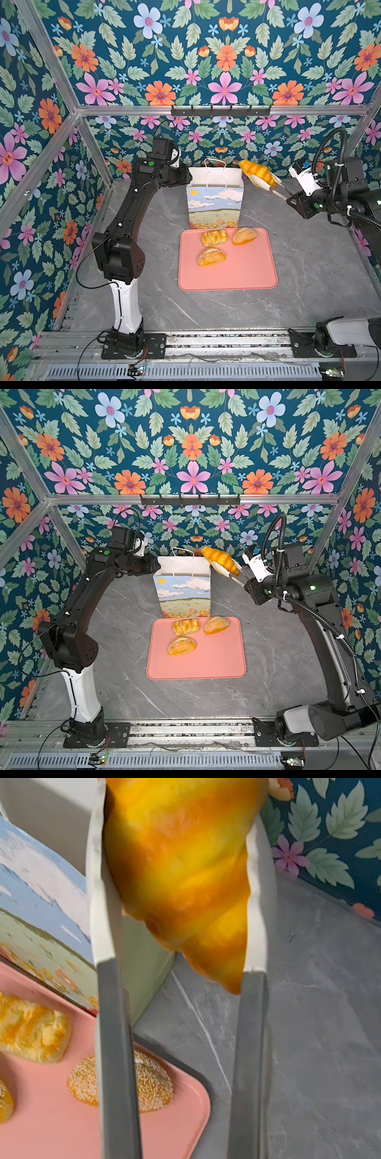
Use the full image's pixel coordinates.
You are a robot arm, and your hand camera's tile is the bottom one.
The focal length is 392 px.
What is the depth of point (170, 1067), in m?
0.46
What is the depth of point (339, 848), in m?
0.52
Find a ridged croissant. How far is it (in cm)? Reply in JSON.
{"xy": [178, 838], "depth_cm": 11.3}
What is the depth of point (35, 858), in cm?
24.3
